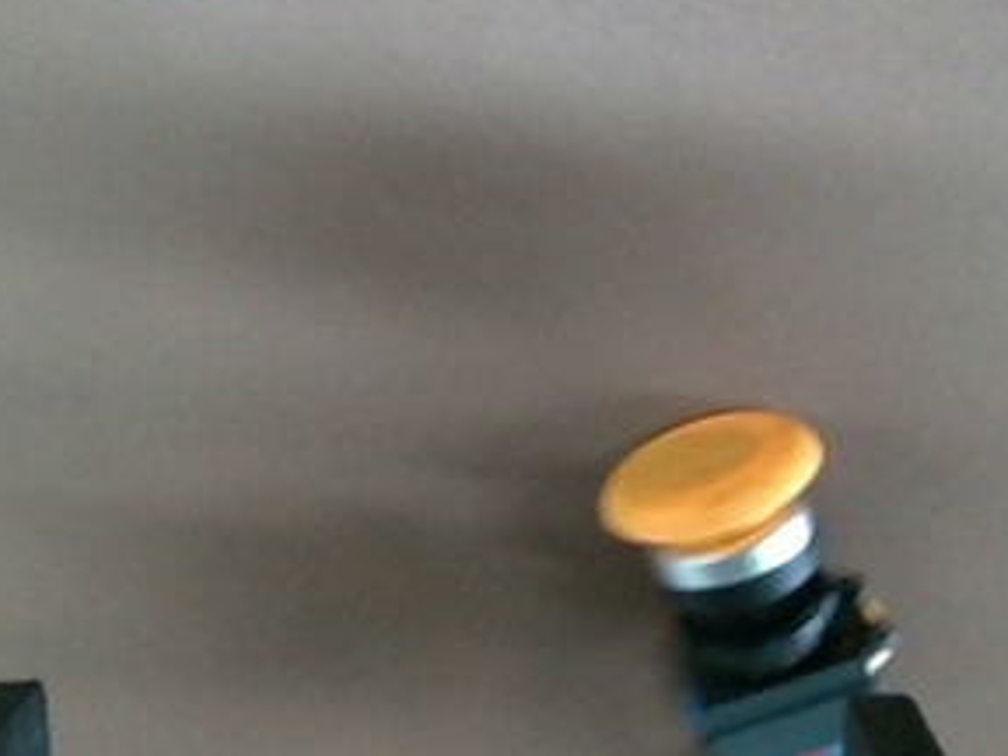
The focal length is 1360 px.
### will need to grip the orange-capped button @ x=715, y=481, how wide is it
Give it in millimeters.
Around 36 millimeters, I'd say.

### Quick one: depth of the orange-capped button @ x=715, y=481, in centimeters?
It's roughly 23.4 centimeters from the lens.

